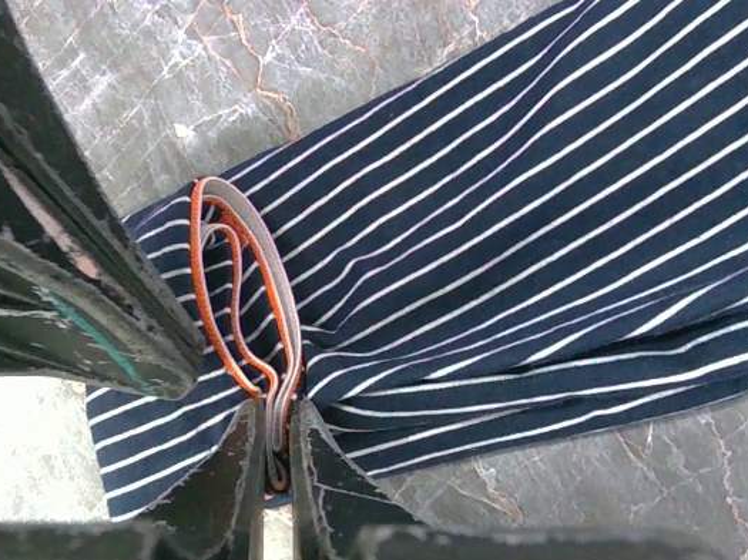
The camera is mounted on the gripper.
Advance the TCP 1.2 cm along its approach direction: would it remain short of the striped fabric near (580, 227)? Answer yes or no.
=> yes
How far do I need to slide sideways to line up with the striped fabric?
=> About 7.0 cm to the right.
